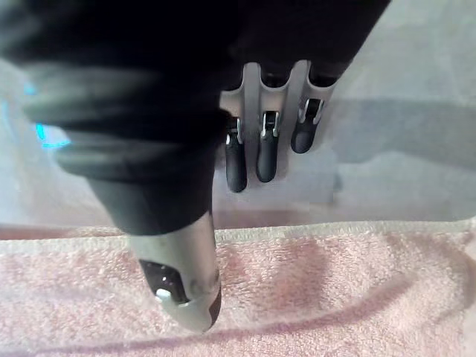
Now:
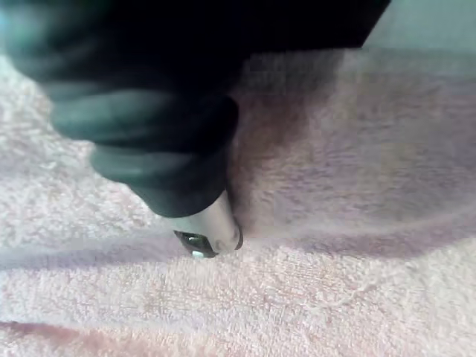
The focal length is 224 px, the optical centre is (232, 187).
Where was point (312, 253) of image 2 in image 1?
[279, 333]
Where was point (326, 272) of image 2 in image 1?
[289, 349]
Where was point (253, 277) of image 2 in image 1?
[235, 355]
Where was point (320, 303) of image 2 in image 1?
out of view
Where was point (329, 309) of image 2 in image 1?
out of view
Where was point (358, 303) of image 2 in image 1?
out of view
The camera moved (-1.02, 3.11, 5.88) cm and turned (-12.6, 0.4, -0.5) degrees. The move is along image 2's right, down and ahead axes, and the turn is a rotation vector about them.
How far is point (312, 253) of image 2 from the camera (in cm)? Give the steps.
Same point in image 1: (279, 333)
Lens distortion: small
Without the rotation = (279, 333) rotated by (12.6, -0.4, 0.5) degrees = (272, 271)
Parallax in x = 272 − 312 = -40 px
Pixels from centre = 272 − 232 = 40 px
Depth = (focal length × move right − pixels from centre × move ahead) / parallax = (224 × (-1.02) − 40 × 5.88) / (-40) = (-228.48 − 235.2) / (-40) = -463.68 / (-40) = 11.6 cm
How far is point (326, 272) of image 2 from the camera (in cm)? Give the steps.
Same point in image 1: (289, 349)
Lens distortion: small
Without the rotation = (289, 349) rotated by (12.6, -0.4, 0.5) degrees = (280, 284)
Parallax in x = 280 − 326 = -46 px
Pixels from centre = 280 − 232 = 48 px
Depth = (focal length × move right − pixels from centre × move ahead) / parallax = (224 × (-1.02) − 48 × 5.88) / (-46) = (-228.48 − 282.24) / (-46) = -510.72 / (-46) = 11.1 cm
